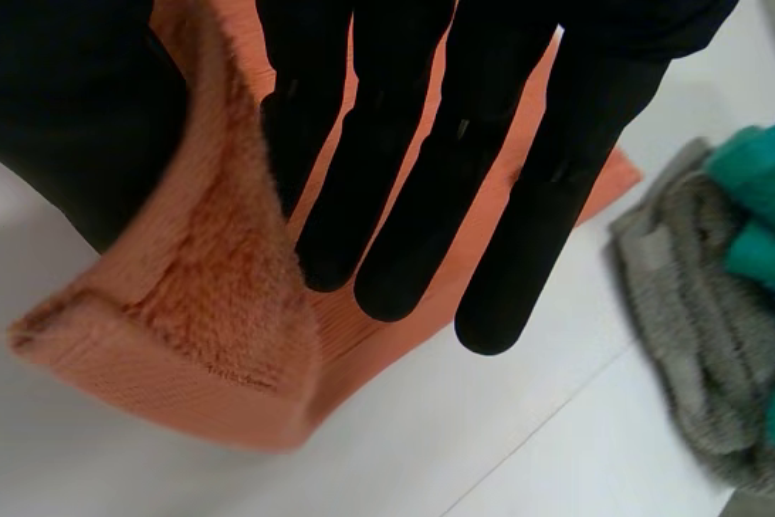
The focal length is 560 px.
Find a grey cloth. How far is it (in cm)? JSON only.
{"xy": [706, 323], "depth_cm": 30.0}
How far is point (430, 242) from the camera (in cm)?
13.0
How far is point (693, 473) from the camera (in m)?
0.33
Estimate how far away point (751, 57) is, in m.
0.50
